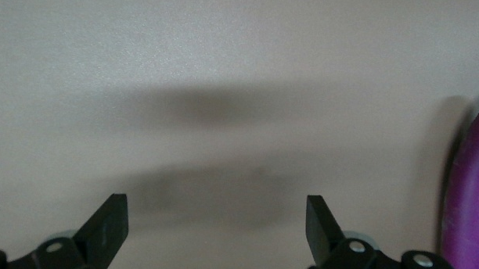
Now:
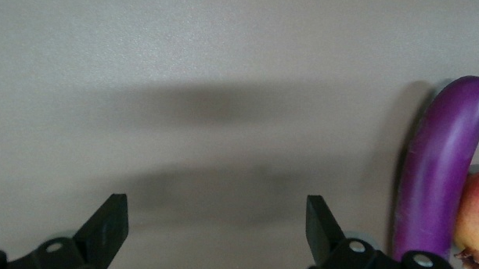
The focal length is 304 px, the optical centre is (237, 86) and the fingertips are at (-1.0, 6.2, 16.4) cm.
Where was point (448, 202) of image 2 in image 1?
out of view
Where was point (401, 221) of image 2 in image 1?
[446, 231]
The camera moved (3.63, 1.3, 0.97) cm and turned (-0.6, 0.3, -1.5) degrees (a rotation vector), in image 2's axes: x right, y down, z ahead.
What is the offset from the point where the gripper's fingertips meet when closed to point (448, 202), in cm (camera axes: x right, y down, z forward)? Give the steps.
Same point in image 1: out of view, so can't triangulate
Estimated depth ≈ 21.5 cm
Right of the camera ≈ 15.1 cm
Down from the camera ≈ 8.3 cm
Offset = (right, down, depth) − fingertips = (15.1, 8.3, 21.5) − (-1.0, 6.2, 16.4) = (16.1, 2.1, 5.1) cm
If I closed now, would that point be between the fingertips? no
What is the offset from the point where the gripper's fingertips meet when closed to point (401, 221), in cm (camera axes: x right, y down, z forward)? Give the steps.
Same point in image 1: (446, 231)
Lens distortion: small
With the camera's turn undone = (446, 231) rotated by (0.6, -0.3, 1.5) degrees = (439, 232)
Shift in x = 439 − 401 = 38 px
Pixels from centre = 439 − 237 = 202 px
Depth = (focal length × move right − pixels from centre × move ahead) ÷ shift = (304 × 3.63 − 202 × 0.97) ÷ 38 = (1103.52 − 195.94) ÷ 38 = 907.58 ÷ 38 = 23.9 cm
Right of the camera ≈ 13.1 cm
Down from the camera ≈ 10.8 cm
Offset = (right, down, depth) − fingertips = (13.1, 10.8, 23.9) − (-1.0, 6.2, 16.4) = (14.1, 4.6, 7.5) cm
If I closed now, would that point be between the fingertips? no
